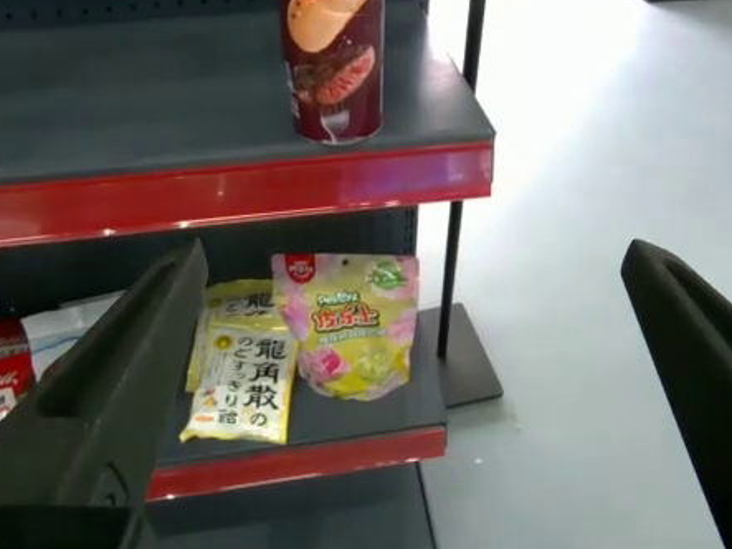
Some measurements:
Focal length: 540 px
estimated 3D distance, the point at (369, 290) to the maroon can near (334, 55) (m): 0.341
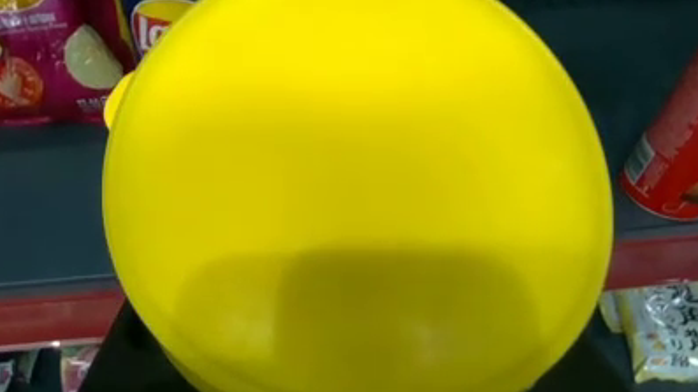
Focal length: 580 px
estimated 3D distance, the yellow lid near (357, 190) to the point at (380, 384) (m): 0.022
